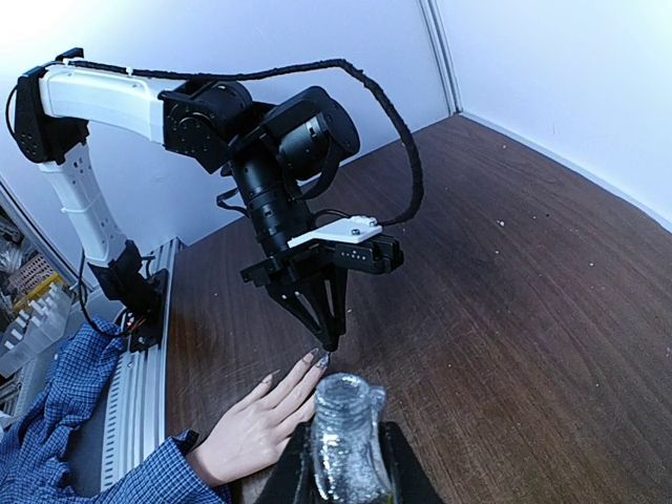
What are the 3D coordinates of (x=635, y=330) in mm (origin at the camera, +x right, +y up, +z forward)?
(305, -83, 274)

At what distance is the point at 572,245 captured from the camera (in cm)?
38.2

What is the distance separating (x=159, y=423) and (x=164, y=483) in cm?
14.0

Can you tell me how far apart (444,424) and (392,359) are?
95 millimetres

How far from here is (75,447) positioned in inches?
15.47

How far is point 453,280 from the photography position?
0.416m

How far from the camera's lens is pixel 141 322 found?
546 mm

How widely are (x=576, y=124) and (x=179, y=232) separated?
32.91 inches

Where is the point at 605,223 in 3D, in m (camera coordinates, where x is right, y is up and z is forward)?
(0.352, 0.036, 0.384)

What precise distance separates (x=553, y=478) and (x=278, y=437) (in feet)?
0.858

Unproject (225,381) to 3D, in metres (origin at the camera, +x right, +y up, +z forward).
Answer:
(-0.149, -0.169, 0.421)

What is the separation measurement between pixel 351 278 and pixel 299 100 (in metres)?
0.266

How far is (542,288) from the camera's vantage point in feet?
1.179

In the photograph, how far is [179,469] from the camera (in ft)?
0.920

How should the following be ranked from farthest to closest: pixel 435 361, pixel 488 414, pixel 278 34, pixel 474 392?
1. pixel 278 34
2. pixel 435 361
3. pixel 474 392
4. pixel 488 414

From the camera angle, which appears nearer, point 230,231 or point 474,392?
point 474,392

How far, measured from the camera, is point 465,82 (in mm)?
707

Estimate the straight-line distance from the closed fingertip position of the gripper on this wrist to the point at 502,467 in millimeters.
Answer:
244

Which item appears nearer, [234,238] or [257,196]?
[257,196]

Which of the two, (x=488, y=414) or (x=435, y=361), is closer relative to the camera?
(x=488, y=414)

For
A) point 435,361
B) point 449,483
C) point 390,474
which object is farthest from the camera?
point 435,361

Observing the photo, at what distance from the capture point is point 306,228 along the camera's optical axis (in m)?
0.326

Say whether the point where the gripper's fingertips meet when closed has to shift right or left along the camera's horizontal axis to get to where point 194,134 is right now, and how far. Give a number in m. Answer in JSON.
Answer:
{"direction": "left", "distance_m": 0.127}

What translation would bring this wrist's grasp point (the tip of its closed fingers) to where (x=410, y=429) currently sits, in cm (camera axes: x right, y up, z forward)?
(6.4, -11.6, 21.1)

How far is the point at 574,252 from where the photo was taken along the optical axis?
37.3 centimetres

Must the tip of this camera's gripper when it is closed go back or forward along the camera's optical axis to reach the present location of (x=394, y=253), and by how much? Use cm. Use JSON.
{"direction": "forward", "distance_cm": 18.3}

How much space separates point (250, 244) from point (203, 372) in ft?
0.852
